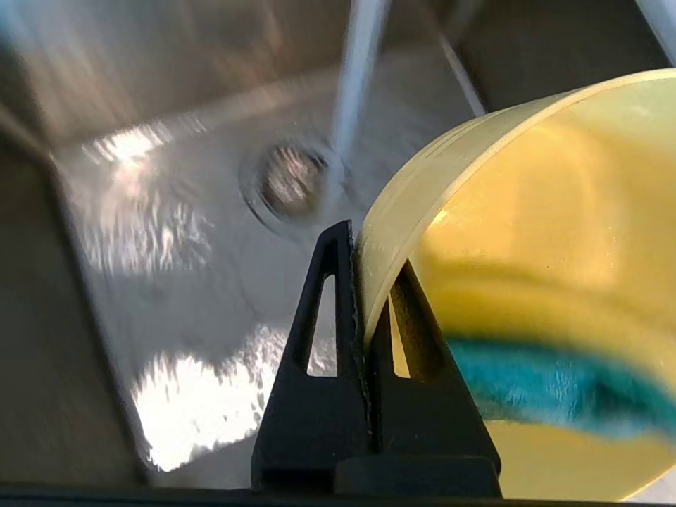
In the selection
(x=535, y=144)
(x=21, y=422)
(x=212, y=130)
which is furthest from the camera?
(x=212, y=130)

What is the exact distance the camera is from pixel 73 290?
1.277 ft

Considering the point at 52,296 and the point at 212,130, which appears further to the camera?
the point at 212,130

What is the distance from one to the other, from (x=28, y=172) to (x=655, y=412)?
46.1cm

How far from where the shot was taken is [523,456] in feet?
0.478

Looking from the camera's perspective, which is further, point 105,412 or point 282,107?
point 282,107

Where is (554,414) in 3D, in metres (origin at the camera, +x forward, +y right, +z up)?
(0.152, 0.070, -0.052)

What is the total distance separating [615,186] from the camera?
151mm

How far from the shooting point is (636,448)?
141 mm

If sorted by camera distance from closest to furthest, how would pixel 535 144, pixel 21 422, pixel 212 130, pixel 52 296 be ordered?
pixel 535 144, pixel 21 422, pixel 52 296, pixel 212 130

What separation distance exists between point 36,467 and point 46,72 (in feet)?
0.940

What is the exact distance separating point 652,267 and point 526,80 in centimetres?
35.2

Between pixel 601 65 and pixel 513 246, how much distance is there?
0.987ft

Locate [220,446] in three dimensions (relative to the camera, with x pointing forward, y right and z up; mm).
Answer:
(419, -110, -181)

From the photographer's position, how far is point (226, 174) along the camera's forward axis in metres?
0.476

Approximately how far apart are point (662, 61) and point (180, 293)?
0.436m

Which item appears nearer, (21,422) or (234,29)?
(21,422)

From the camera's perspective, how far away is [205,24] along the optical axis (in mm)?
366

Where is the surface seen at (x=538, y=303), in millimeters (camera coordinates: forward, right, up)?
(167, 71, -18)

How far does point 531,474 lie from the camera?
141 millimetres

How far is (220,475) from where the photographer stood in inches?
16.34

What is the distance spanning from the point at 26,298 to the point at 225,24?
0.264 metres

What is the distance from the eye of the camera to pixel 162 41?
36.3 cm
